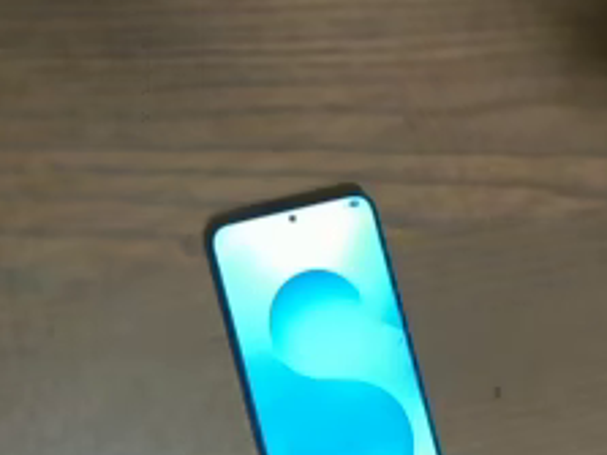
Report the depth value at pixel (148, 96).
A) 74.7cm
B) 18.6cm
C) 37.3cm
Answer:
C
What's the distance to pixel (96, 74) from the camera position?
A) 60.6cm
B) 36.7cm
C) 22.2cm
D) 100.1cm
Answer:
B
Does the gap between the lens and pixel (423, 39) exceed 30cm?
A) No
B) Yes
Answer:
B
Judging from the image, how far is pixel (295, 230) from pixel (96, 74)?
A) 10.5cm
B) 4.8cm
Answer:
A
